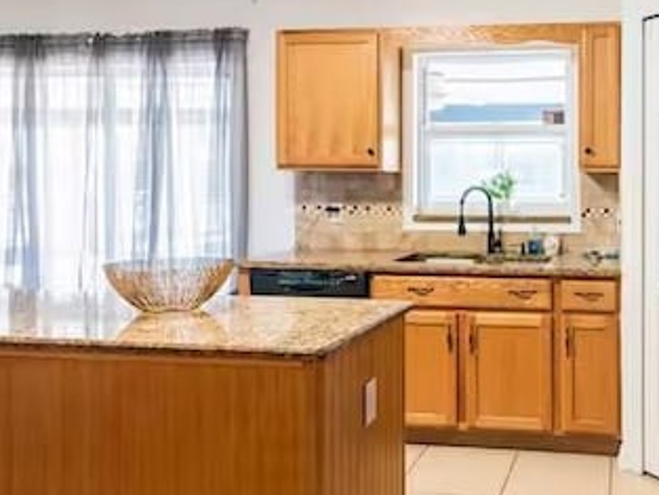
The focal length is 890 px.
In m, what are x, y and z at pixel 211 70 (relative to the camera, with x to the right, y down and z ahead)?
(-0.66, -1.00, 5.12)

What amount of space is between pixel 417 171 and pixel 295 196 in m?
0.72

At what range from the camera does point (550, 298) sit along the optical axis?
4101 mm

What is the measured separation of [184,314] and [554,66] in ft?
9.86

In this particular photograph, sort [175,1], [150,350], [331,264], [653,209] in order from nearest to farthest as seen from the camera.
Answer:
1. [150,350]
2. [653,209]
3. [331,264]
4. [175,1]

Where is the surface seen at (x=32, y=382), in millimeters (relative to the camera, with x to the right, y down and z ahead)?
(-712, 324, 2251)

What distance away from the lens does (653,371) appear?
12.2ft

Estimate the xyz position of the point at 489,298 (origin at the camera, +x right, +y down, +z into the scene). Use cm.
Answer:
(76, 24, 418)

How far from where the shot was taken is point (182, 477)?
7.06ft

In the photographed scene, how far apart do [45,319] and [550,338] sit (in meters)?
2.45

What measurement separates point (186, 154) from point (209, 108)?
293 millimetres

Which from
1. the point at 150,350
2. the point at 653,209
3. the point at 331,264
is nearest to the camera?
the point at 150,350

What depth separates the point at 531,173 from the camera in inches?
190

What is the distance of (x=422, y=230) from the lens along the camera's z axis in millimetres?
4964

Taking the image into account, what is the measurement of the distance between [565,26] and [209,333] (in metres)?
2.99

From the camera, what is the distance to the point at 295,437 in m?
2.05

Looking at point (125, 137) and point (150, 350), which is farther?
point (125, 137)

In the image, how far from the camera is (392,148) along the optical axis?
4.76 m

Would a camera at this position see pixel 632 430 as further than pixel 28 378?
Yes

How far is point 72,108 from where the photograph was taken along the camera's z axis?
17.5 feet

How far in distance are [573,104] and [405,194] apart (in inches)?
41.5

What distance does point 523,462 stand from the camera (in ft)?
13.4

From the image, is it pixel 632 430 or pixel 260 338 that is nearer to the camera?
pixel 260 338
